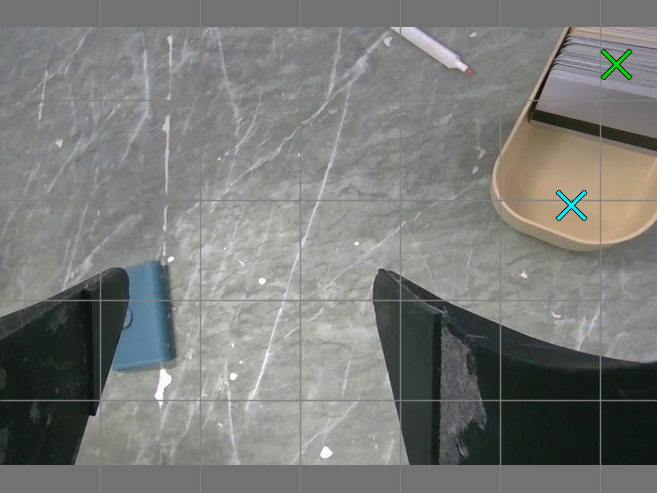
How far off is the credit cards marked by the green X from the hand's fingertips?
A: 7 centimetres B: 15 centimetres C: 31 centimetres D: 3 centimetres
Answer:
C
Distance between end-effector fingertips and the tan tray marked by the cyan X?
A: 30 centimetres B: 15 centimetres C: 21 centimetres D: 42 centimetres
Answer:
A
